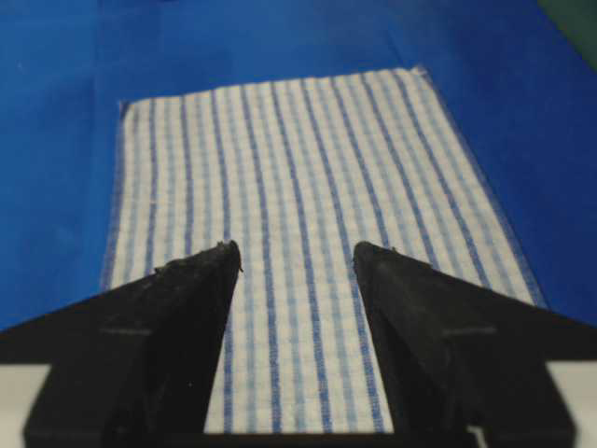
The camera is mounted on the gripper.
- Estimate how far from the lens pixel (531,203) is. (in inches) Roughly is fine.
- 17 in.
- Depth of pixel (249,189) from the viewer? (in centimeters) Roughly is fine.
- It's about 46 cm away.
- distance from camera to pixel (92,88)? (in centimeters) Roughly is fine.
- 57 cm.
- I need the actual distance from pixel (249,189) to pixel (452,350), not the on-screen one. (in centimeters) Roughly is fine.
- Around 38 cm.
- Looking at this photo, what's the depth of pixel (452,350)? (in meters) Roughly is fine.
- 0.09 m from the camera.
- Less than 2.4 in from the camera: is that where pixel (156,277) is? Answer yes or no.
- No.
